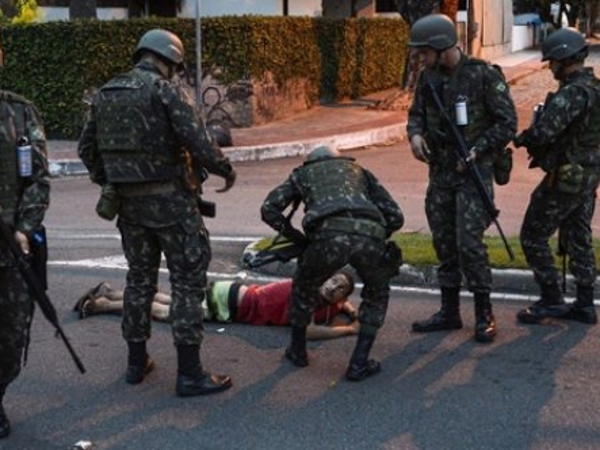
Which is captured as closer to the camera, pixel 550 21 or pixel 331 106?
pixel 331 106

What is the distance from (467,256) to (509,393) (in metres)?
1.02

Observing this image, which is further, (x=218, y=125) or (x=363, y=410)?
(x=218, y=125)

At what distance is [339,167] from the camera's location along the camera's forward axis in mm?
5288

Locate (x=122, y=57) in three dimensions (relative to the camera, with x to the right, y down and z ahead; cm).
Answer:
(-314, -296, 1692)

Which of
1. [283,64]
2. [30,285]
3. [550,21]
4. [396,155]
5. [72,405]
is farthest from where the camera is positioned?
[550,21]

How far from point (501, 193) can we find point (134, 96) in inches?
288

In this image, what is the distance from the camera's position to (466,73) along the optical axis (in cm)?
583

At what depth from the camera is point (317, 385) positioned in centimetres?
519

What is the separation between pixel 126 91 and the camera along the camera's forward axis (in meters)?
4.83

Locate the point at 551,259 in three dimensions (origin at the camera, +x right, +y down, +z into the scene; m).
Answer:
(1.63, 0.22, 6.28)

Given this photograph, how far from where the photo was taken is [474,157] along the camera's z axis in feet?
18.8

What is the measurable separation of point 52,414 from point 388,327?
7.64 feet

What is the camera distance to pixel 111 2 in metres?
25.4

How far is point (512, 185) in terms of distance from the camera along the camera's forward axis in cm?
1203

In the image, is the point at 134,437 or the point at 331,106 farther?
the point at 331,106

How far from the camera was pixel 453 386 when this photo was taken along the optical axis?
5153 millimetres

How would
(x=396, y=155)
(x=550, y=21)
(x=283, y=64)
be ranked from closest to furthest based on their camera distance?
(x=396, y=155)
(x=283, y=64)
(x=550, y=21)

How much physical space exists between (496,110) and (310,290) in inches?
62.8

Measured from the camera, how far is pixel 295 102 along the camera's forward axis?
2046cm

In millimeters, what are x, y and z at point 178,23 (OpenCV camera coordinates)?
(-2231, -3681, 17506)

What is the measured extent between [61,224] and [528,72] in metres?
27.1

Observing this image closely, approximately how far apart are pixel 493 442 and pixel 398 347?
144 cm
